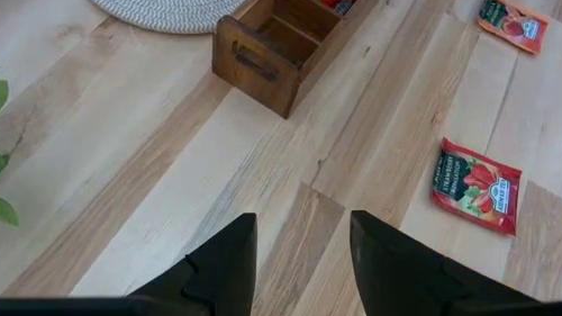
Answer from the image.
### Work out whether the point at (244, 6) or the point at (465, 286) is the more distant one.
point at (244, 6)

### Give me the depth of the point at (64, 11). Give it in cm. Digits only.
31.6

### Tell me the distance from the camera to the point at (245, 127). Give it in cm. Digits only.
29.9

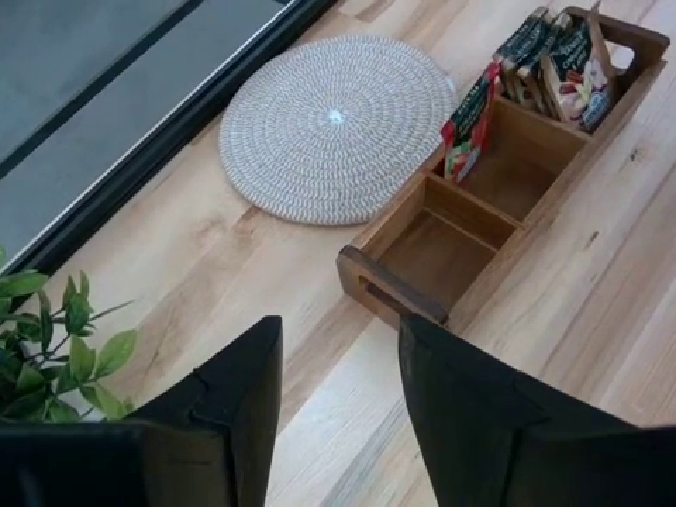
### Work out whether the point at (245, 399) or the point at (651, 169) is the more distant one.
point at (651, 169)

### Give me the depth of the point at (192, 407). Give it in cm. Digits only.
6.2

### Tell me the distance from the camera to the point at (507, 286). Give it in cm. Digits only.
30.5

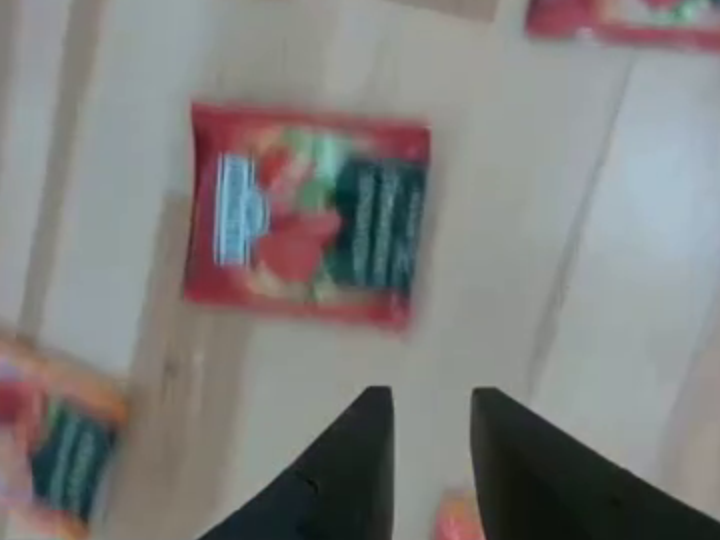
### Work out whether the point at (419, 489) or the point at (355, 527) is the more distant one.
point at (419, 489)

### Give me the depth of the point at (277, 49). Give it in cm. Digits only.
20.6

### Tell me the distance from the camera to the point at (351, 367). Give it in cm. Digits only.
21.3

